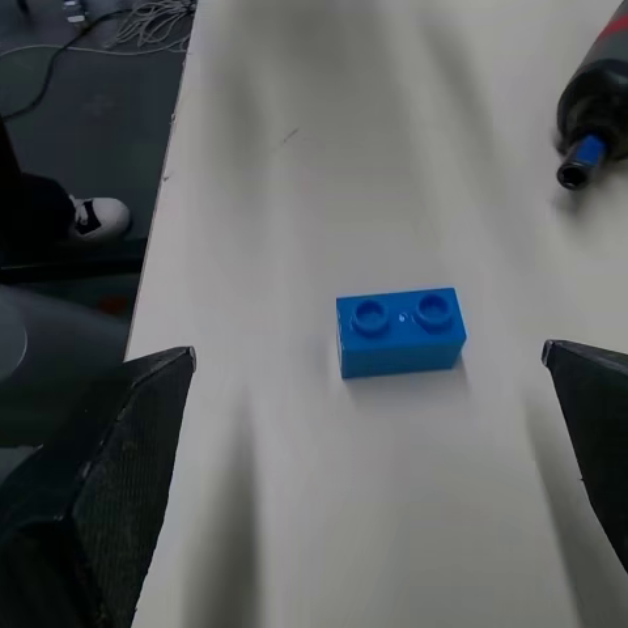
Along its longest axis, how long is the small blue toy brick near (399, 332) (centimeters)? 3.4 cm
